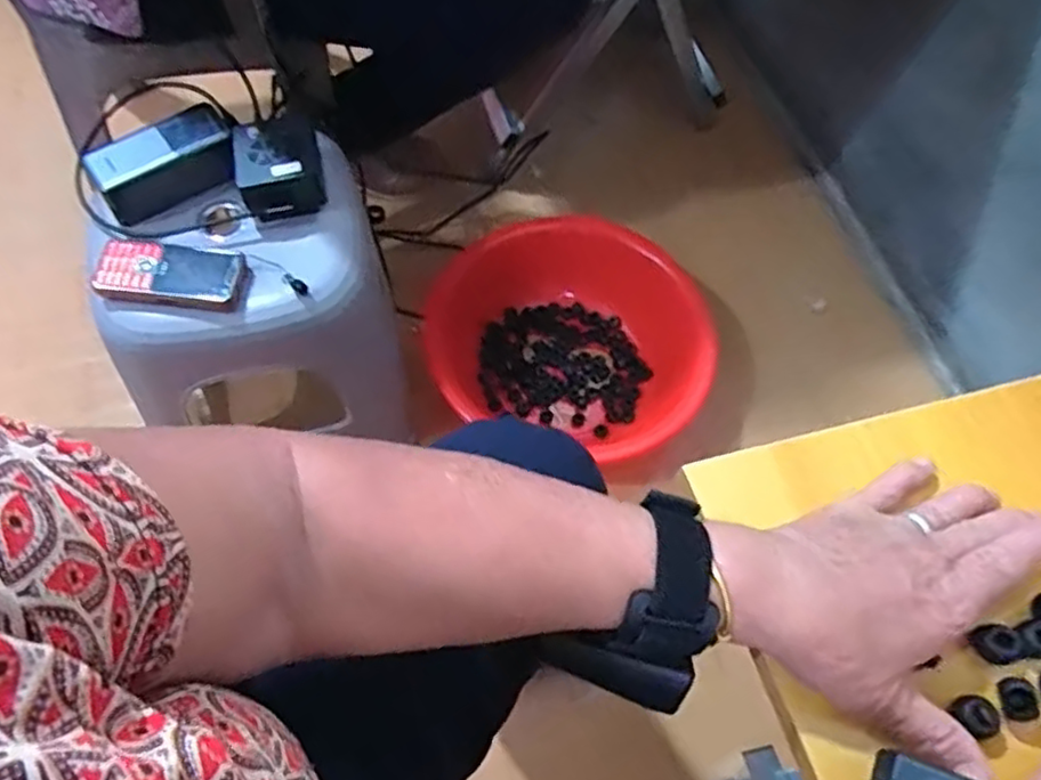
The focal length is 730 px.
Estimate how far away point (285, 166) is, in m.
0.67
